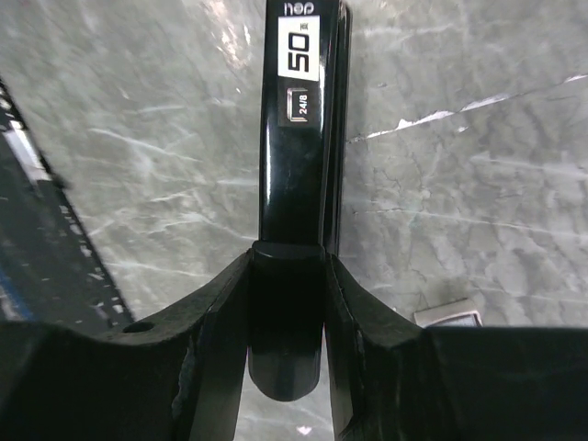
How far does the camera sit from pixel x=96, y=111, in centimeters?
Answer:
17 cm.
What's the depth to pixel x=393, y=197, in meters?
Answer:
0.17 m.
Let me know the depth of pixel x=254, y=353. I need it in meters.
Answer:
0.13 m.
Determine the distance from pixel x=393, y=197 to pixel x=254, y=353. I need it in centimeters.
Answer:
9 cm.
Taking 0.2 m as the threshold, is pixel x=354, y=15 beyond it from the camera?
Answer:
Nope.
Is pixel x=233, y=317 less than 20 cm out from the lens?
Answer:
Yep.
